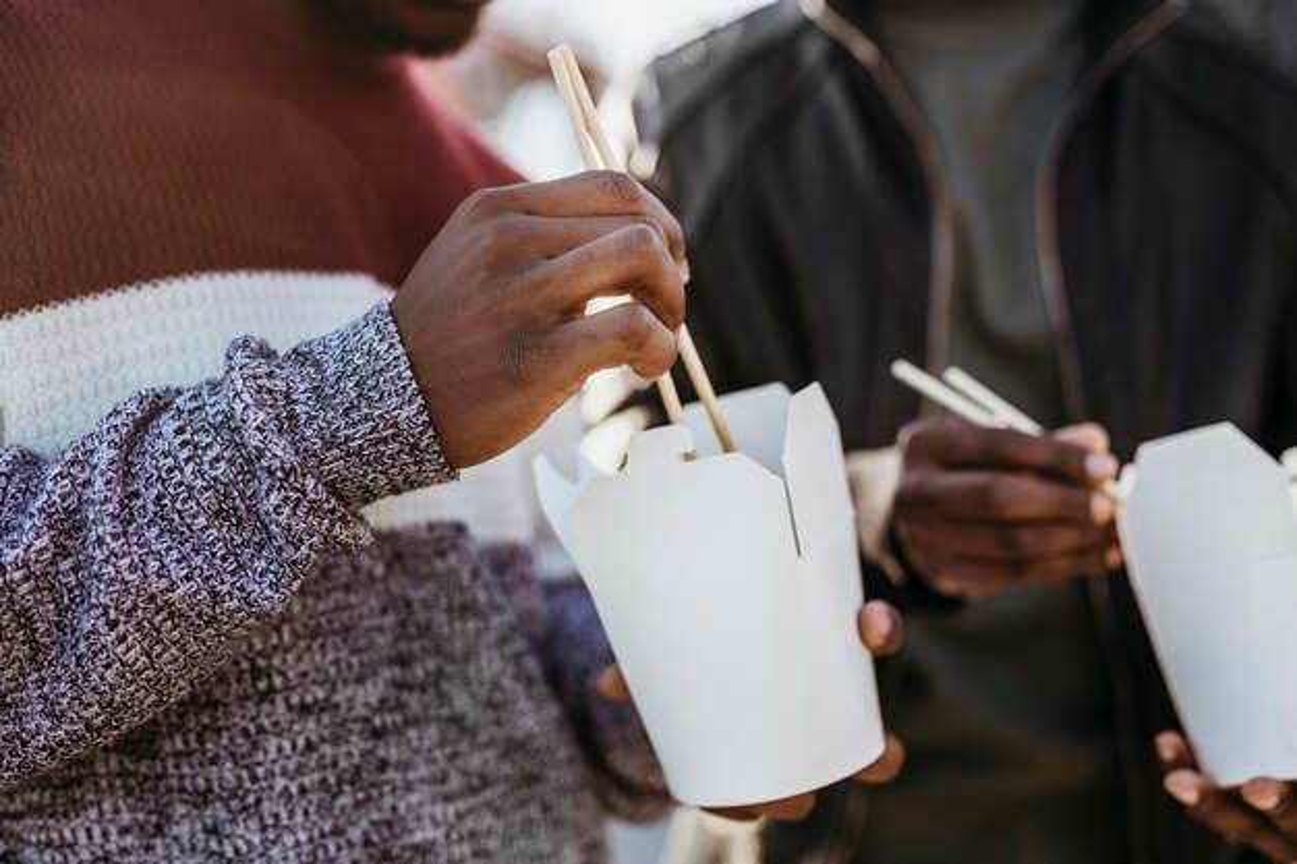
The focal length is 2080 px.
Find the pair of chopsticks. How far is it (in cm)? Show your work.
Position in the image: (608, 158)
Opposite edges: (558, 50), (728, 452)
Size in pixels = sqrt((728 - 558)^2 + (452 - 50)^2) = 436 px
Actual size ≈ 13.0 cm
Depth = focal length * actual size / size in pixels = 2080 * 13.0 / 436 = 62.0 cm
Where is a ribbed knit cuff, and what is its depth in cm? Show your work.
Position in the image: (363, 413)
Opposite edges: (334, 332), (392, 494)
Size in pixels = sqrt((392 - 334)^2 + (494 - 332)^2) = 172 px
Actual size ≈ 4.7 cm
Depth = focal length * actual size / size in pixels = 2080 * 4.7 / 172 = 56.8 cm
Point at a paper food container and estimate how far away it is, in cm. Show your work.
Position in the image: (732, 595)
Opposite edges: (690, 409), (782, 794)
Size in pixels = sqrt((782 - 690)^2 + (794 - 409)^2) = 396 px
Actual size ≈ 12.1 cm
Depth = focal length * actual size / size in pixels = 2080 * 12.1 / 396 = 63.6 cm
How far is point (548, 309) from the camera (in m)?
0.565
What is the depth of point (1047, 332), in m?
0.911
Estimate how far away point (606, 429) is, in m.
0.910
